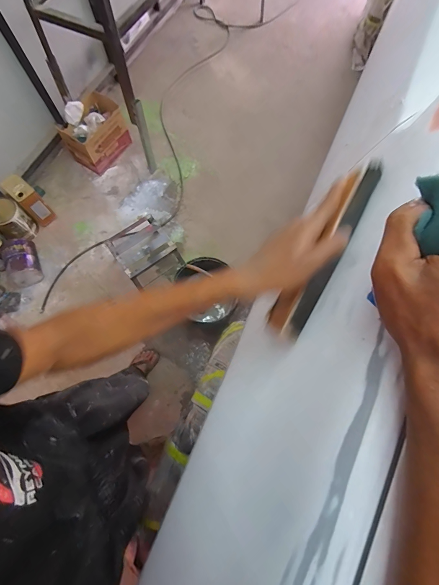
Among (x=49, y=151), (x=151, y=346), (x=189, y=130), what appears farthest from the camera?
(x=189, y=130)

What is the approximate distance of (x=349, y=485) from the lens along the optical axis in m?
0.225

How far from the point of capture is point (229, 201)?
182.0 cm

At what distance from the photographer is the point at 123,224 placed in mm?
1724

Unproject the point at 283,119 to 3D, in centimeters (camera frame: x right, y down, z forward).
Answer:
(43.4, -116.6, 197.1)

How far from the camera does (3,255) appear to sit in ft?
4.859

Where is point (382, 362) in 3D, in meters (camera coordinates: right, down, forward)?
(0.136, 0.059, 0.244)

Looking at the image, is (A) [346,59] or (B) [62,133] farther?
(A) [346,59]

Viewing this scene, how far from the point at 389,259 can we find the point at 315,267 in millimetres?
143

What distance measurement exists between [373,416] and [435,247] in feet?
0.449

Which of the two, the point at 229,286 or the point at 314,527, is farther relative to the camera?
the point at 229,286

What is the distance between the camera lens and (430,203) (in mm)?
195

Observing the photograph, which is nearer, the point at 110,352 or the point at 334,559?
the point at 334,559

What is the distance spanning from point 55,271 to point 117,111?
981mm

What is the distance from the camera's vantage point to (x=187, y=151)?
74.73 inches

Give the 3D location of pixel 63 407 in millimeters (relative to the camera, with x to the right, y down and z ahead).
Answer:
(-268, 199, 502)

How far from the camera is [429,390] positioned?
7.35 inches

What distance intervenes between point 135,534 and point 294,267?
722 millimetres

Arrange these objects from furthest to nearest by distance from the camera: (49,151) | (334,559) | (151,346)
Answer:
(49,151)
(151,346)
(334,559)

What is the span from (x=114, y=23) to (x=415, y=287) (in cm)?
145.4

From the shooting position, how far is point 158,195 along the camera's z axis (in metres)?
1.789

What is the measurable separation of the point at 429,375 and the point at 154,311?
0.277 meters

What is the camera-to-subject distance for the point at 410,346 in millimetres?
200
